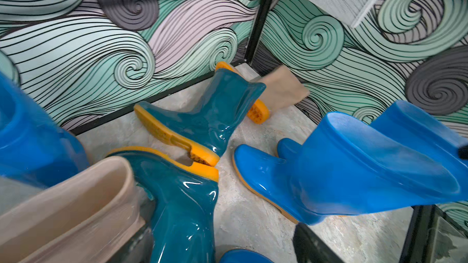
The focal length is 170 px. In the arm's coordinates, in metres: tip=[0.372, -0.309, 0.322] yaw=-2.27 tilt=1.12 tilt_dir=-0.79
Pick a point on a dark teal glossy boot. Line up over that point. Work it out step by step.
Dark teal glossy boot: at (183, 187)
Going straight down, the gripper lands at: (199, 256)
Error right in the picture ≈ -0.041 m
Error up in the picture ≈ 0.106 m
Picture right, in the arm's axes = (cos(yaw), sin(yaw)) = (cos(-2.27), sin(-2.27)) = (-0.644, -0.765)
Picture up, in the arm's axes = (-sin(yaw), cos(yaw)) = (0.765, -0.644)
Move = error right × picture right + error up × picture up = -0.041 × (-0.644, -0.765) + 0.106 × (0.765, -0.644) = (0.107, -0.037) m
Goal = tip + move = (0.372, -0.309) + (0.107, -0.037) = (0.479, -0.346) m
Distance to move = √(0.107² + (-0.037)²) = 0.113 m
Lined up already (within 0.02 m)? 0.113 ≥ 0.02, so no
